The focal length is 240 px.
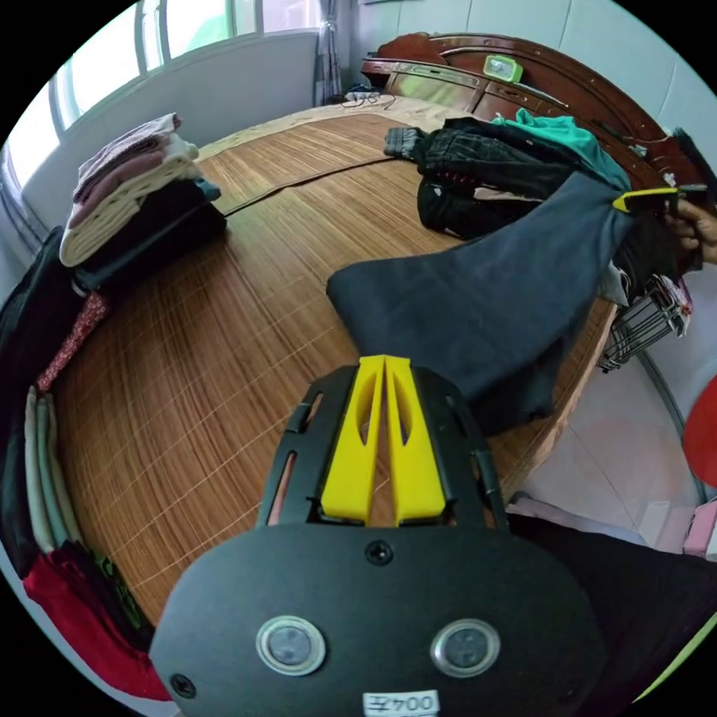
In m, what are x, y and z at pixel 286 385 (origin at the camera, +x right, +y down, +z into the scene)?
(-0.112, 0.040, 0.368)

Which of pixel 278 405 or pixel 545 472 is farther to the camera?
pixel 545 472

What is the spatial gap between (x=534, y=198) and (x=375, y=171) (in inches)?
19.68

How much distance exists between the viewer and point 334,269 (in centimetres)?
47.0

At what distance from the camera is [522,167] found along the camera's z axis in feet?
1.593

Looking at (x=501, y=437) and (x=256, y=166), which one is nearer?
(x=501, y=437)

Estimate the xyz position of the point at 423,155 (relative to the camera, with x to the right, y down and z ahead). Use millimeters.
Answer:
(195, -660, 610)

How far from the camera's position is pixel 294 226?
1.743ft

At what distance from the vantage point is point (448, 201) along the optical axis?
511 mm

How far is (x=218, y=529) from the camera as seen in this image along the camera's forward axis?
0.276 metres

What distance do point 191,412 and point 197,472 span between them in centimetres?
9.8

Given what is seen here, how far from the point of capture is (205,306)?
0.440m

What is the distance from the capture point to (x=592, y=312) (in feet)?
1.331

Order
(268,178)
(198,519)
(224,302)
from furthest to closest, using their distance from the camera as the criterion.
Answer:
(268,178), (224,302), (198,519)

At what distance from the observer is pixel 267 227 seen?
1.756 ft

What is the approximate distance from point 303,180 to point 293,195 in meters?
0.093

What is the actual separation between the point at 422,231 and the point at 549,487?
1.192 meters

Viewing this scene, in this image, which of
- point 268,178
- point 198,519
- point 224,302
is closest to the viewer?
point 198,519

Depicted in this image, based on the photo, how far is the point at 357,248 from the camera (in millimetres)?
493

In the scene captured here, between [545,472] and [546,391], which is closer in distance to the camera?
[546,391]

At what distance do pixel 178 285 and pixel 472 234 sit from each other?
699 mm

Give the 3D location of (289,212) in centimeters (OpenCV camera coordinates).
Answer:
(-18.5, -37.8, 55.9)

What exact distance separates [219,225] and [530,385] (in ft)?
2.439
